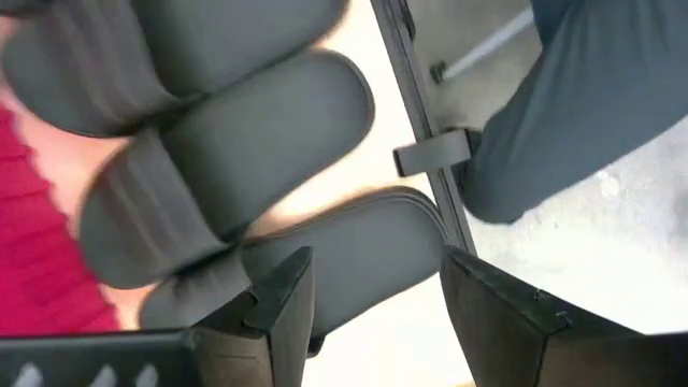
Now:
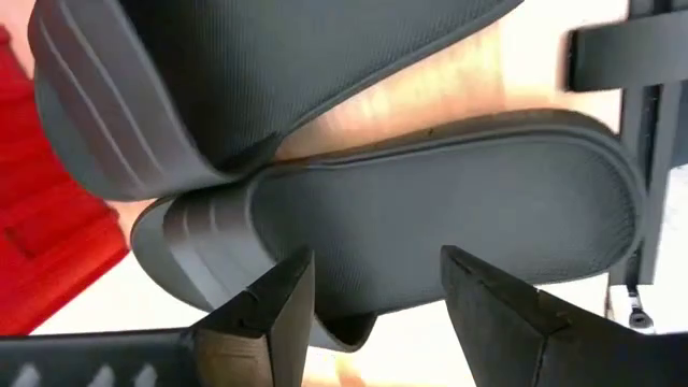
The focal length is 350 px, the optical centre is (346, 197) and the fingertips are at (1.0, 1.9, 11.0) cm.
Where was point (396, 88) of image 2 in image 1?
[309, 189]
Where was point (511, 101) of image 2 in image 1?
[375, 186]
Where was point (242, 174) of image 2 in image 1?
[231, 245]
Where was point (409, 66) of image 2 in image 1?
[316, 174]
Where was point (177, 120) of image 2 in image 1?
[198, 214]
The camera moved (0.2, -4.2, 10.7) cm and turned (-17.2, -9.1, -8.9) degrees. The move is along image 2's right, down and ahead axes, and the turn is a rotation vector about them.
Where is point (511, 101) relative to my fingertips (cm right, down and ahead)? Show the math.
Same point in image 1: (375, 186)
Lens distortion: small
Corrected for the turn = (375, 186) rotated by (17.2, 9.1, 8.9) degrees = (446, 85)
Shift in x = 446 − 511 = -65 px
Pixels from centre = 446 − 346 = 100 px
Depth = (focal length × move right − pixels from centre × move ahead) ÷ shift = (350 × 0.2 − 100 × 10.7) ÷ (-65) = (70 − 1070) ÷ (-65) = -1000 ÷ (-65) = 15.4 cm
Right of the camera = (x − centre x) × depth ÷ focal length = (511 − 346) × 15.4 ÷ 350 = 7.3 cm
Down from the camera = (y − centre y) × depth ÷ focal length = (101 − 197) × 15.4 ÷ 350 = -4.2 cm
Offset = (right, down, depth) − fingertips = (7.3, -4.2, 15.4) − (1.0, 1.9, 11.0) = (6.3, -6.1, 4.4) cm
If I closed now, would that point be between the fingertips? no
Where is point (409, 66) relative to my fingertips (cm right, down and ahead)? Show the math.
Same point in image 1: (316, 174)
Lens distortion: small, but the shift is too small to rely on once the turn is undone
Depth ≈ 14.7 cm
Right of the camera = (x − centre x) × depth ÷ focal length = (409 − 346) × 14.7 ÷ 350 = 2.6 cm
Down from the camera = (y − centre y) × depth ÷ focal length = (66 − 197) × 14.7 ÷ 350 = -5.5 cm
Offset = (right, down, depth) − fingertips = (2.6, -5.5, 14.7) − (1.0, 1.9, 11.0) = (1.6, -7.4, 3.7) cm
If I closed now, would that point be between the fingertips? no
